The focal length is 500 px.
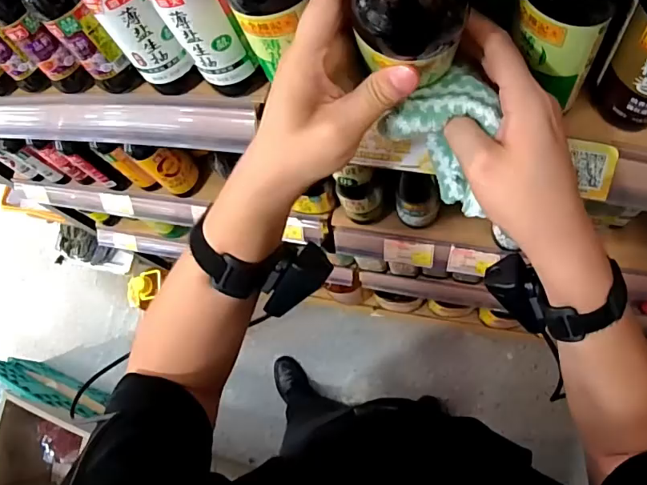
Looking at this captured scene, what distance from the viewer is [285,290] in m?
0.384

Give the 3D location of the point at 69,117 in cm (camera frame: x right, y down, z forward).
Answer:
(-30.6, -14.8, 52.2)

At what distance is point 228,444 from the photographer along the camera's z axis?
155.2 centimetres

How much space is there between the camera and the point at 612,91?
1.111 feet

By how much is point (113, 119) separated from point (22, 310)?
5.795ft

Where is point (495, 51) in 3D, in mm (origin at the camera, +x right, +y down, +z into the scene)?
(103, -115, 269)

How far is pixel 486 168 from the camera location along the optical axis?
27.6cm

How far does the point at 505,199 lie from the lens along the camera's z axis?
0.275 m

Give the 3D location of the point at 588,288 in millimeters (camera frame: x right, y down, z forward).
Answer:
(169, 30, 283)

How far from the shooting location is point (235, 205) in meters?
0.333

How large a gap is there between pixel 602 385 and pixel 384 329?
1301 millimetres

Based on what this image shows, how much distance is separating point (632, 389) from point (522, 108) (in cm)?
23.9

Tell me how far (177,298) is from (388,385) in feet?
4.405

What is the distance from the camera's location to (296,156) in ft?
0.960

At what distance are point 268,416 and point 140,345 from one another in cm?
126.5

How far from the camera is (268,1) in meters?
0.296

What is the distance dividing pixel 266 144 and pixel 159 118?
24.8cm

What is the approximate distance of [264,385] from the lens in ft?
5.287
